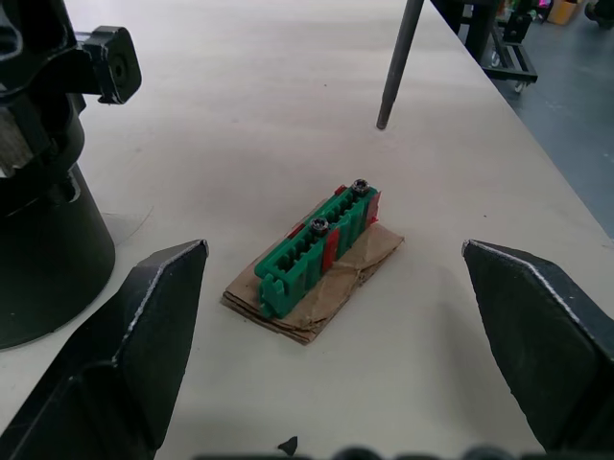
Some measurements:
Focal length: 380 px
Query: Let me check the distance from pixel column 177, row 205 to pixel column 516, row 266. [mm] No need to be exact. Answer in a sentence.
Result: Taking depth into account, pixel column 177, row 205 and pixel column 516, row 266 are 103 mm apart.
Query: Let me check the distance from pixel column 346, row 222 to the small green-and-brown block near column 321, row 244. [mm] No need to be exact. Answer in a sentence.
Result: Taking depth into account, pixel column 346, row 222 and the small green-and-brown block near column 321, row 244 are 12 mm apart.
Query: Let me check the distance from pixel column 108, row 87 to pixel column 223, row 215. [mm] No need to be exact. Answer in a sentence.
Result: Taking depth into account, pixel column 108, row 87 and pixel column 223, row 215 are 60 mm apart.
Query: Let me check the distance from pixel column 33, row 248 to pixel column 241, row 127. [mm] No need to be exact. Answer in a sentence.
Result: Taking depth into account, pixel column 33, row 248 and pixel column 241, row 127 are 103 mm apart.
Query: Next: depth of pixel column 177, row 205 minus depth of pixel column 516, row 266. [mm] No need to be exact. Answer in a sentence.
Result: Compared with pixel column 516, row 266, pixel column 177, row 205 is farther from the lens by 53 mm.
